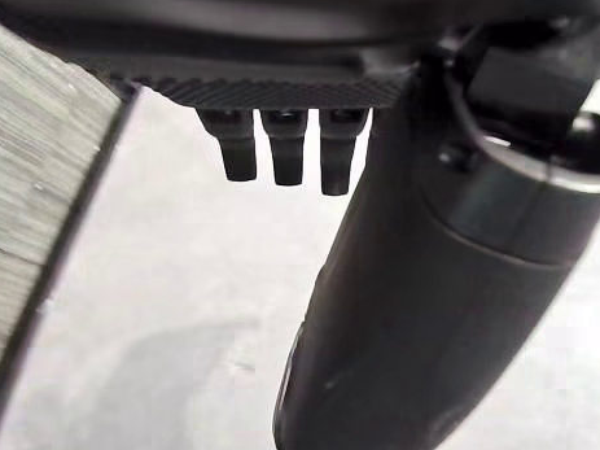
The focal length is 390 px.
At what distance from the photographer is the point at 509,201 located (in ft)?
0.158

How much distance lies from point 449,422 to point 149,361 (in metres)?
0.465

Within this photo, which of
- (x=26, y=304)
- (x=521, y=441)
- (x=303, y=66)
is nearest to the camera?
(x=303, y=66)

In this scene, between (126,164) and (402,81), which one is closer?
(402,81)

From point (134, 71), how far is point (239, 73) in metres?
0.017

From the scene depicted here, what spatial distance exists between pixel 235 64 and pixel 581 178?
0.160 feet

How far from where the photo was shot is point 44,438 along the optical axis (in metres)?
0.509

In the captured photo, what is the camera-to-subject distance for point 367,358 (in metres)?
0.072

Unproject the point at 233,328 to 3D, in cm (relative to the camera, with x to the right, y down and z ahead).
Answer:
(-7.0, 11.1, 42.9)

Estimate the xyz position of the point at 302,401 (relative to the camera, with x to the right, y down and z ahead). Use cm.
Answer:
(0.1, 4.0, 9.0)

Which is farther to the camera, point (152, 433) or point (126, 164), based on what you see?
point (126, 164)

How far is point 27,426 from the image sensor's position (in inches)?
21.06

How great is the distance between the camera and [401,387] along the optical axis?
7.2 cm

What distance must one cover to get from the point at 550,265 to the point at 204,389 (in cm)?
42.2

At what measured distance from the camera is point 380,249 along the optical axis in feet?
0.206

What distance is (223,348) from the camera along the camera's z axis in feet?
1.393

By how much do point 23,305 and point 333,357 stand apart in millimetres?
736

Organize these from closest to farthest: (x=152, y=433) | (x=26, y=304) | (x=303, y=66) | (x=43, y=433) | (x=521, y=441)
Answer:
(x=303, y=66)
(x=521, y=441)
(x=152, y=433)
(x=43, y=433)
(x=26, y=304)

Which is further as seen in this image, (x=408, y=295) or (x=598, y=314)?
(x=598, y=314)

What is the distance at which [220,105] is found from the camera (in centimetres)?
9.0

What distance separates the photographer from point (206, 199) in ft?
1.816

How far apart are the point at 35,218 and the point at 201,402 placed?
1.590 feet

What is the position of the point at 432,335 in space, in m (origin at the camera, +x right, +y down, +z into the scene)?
(0.021, 0.018, 0.062)
